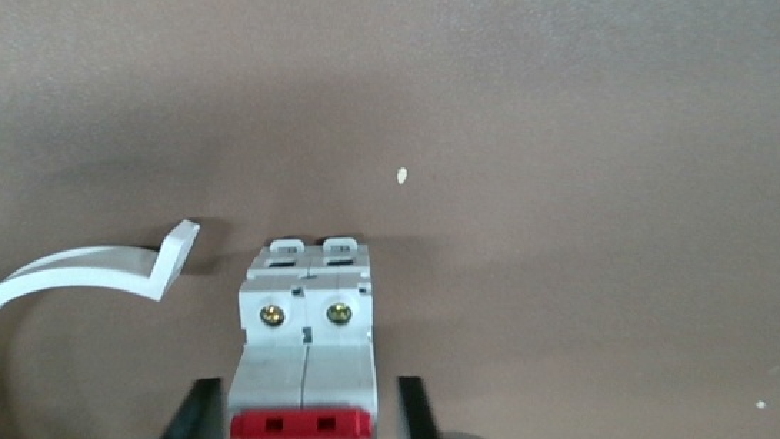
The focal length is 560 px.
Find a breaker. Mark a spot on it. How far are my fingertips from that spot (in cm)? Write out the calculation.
Where the fingertips would meet: at (308, 404), depth ≈ 16.4 cm
Breaker: at (302, 399), depth ≈ 12.8 cm
Ahead = object depth − fingertip depth = 12.8 − 16.4 = -3.6 cm
Right of the fingertips ≈ 0.1 cm
Down from the fingertips ≈ -1.4 cm
Distance = √(ahead² + right² + down²) = √((-3.6)² + 0.1² + (-1.4)²) = 3.9 cm
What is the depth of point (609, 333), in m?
0.19
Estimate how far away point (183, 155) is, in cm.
17.9
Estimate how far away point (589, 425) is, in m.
0.20
